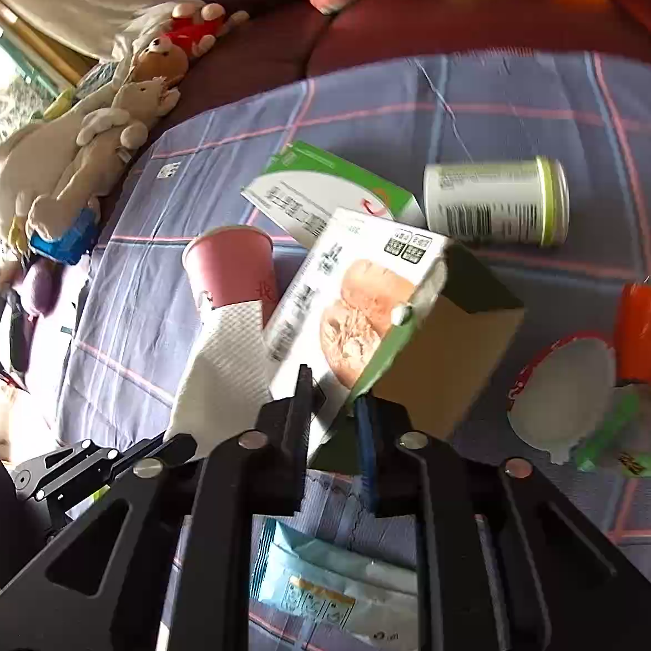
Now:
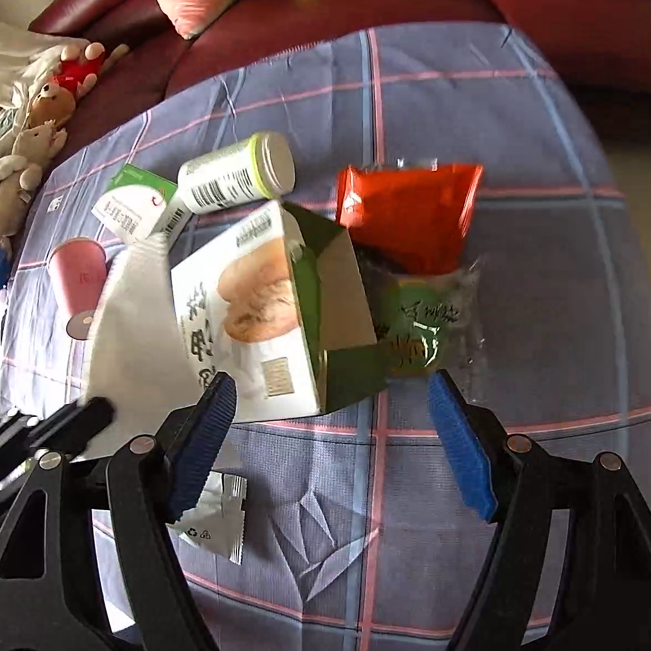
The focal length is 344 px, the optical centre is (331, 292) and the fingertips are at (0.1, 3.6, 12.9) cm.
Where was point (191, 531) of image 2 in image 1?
[378, 635]
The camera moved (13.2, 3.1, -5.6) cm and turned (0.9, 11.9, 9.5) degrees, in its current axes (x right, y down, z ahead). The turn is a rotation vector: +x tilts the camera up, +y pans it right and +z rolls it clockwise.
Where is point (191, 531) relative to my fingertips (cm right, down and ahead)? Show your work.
Match in image 1: (378, 635)
Lens distortion: too large to triangulate
Depth by eye ~ 17.9 cm
Right of the camera ~ -9.7 cm
Down from the camera ~ 16.5 cm
From the fingertips = (right, down, depth) - fingertips = (-9.7, 16.5, 17.9) - (0.1, 3.6, 12.9) = (-9.8, 12.9, 5.0) cm
Between the fingers? no
